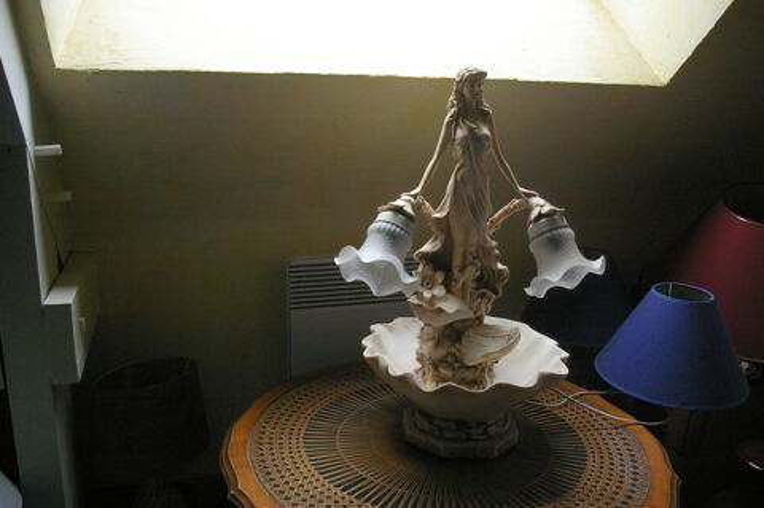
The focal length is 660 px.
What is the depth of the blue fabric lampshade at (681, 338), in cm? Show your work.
Opposite edges: (594, 360), (740, 361)
Actual size ≈ 24.8 cm
Apparent size = √((740 − 594)² + (361 − 360)²) = 146 px
Depth = focal length × actual size / apparent size = 660 × 24.8 / 146 = 112.1 cm
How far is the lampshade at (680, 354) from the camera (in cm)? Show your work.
Opposite edges: (594, 361), (740, 361)
Actual size ≈ 24.8 cm
Apparent size = 740 − 594 = 146 px
Depth = focal length × actual size / apparent size = 660 × 24.8 / 146 = 112.1 cm
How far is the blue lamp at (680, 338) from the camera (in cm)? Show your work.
Opposite edges: (594, 364), (741, 364)
Actual size ≈ 25.0 cm
Apparent size = 741 − 594 = 147 px
Depth = focal length × actual size / apparent size = 660 × 25.0 / 147 = 112.2 cm
